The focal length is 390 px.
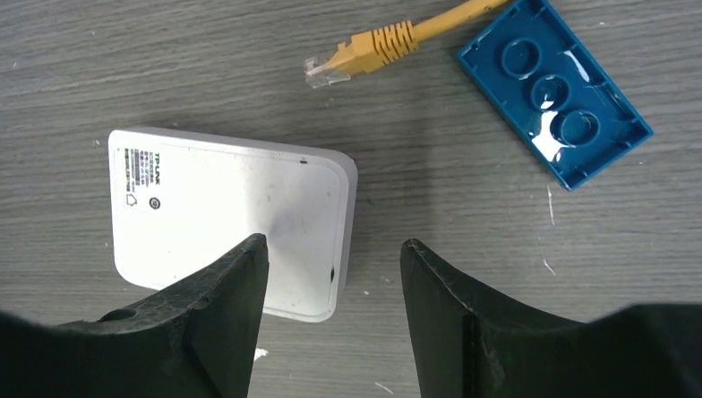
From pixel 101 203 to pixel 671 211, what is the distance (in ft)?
0.82

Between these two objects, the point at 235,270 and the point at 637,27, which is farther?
the point at 637,27

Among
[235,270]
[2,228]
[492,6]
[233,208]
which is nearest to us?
[235,270]

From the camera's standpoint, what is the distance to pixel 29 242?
20.5 centimetres

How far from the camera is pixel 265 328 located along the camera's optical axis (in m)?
0.19

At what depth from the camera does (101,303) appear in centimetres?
20.6

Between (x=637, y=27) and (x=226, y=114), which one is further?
(x=226, y=114)

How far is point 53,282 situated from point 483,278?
227 millimetres

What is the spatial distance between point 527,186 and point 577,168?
0.064 ft

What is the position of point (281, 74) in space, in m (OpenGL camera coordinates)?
(-0.029, 0.052, -0.160)

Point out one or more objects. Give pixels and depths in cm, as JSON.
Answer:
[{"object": "blue brick", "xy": [552, 82], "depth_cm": 13.5}]

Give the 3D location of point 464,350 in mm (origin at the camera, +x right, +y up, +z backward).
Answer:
(22, -29, -74)

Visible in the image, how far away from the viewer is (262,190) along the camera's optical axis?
0.488ft

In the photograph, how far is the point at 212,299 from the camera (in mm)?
86

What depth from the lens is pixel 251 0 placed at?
0.509 feet

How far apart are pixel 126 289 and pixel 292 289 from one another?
0.345ft

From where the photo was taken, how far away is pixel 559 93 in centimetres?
13.5

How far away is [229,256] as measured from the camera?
11.8cm
